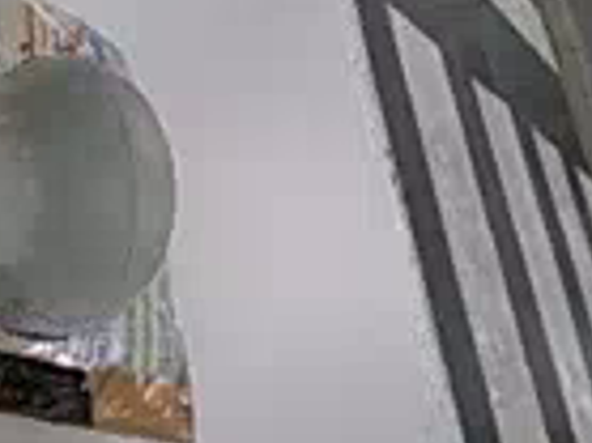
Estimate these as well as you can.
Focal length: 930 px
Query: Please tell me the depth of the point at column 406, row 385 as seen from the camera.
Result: 23.4in
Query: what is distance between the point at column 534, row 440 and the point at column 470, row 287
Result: 22.9in
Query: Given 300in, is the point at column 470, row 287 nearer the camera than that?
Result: yes
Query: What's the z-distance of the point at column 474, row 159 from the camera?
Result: 156.6in
